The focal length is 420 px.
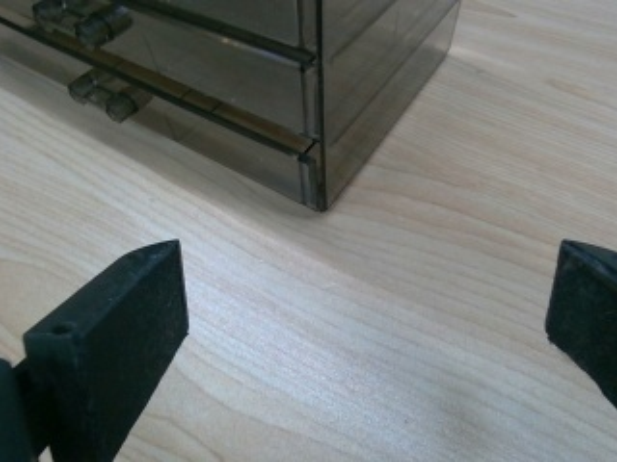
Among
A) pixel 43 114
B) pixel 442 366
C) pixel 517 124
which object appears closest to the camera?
pixel 442 366

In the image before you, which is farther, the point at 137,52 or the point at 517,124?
the point at 517,124

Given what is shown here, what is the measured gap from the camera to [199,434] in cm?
13.4

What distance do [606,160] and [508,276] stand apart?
83 mm

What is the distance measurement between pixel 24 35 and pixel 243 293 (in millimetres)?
174

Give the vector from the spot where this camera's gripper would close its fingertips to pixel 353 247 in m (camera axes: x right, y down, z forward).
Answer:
(0.003, 0.000, 0.056)

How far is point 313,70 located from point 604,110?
16.7 centimetres

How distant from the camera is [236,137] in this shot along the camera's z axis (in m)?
0.169

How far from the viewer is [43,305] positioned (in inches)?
6.40

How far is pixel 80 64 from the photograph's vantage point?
0.198m

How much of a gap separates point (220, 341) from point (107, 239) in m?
0.069

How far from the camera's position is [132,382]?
2.90 inches

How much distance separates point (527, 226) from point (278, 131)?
0.352 ft

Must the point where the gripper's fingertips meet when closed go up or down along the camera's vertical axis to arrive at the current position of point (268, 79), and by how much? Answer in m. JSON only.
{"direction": "up", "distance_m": 0.055}

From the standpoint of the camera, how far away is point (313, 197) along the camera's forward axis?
167 millimetres

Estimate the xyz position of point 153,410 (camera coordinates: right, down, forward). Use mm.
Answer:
(-50, 59, 139)

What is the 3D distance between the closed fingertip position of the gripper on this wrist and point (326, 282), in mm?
50

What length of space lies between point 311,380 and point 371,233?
6.2 cm

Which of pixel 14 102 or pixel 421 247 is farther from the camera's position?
pixel 14 102

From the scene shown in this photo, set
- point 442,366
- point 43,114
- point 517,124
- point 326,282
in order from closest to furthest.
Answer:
point 442,366 < point 326,282 < point 517,124 < point 43,114

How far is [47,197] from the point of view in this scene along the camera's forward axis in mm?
192

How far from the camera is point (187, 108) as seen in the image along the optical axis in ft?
0.572

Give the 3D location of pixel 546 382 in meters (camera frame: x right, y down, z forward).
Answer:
(0.079, 0.050, 0.134)

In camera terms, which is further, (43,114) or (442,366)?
(43,114)

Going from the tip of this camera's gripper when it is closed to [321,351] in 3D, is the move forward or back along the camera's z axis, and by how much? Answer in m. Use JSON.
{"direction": "forward", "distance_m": 0.034}

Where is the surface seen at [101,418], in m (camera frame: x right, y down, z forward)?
(-0.031, 0.028, 0.065)

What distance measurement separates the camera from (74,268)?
0.171 m
